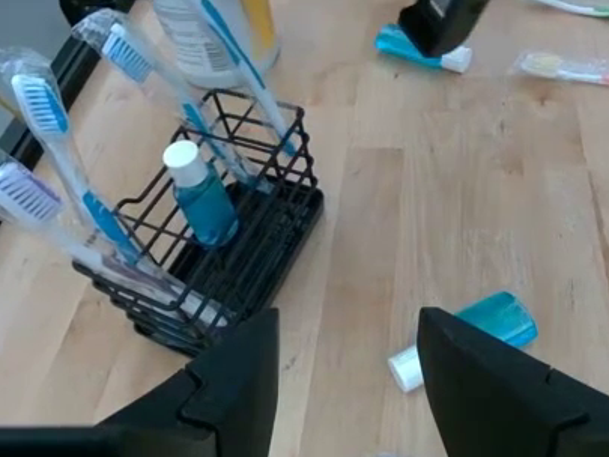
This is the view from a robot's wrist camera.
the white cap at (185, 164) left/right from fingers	8.1 centimeters left
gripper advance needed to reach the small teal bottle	21.5 centimeters
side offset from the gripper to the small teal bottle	7.6 centimeters left
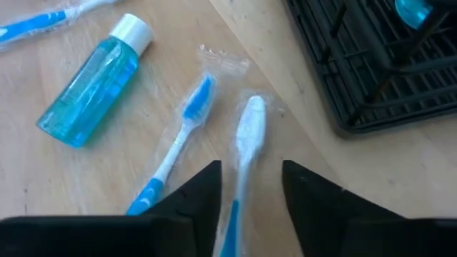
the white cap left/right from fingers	7.3 centimeters left
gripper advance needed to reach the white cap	6.3 centimeters
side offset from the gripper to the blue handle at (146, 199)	5.3 centimeters left
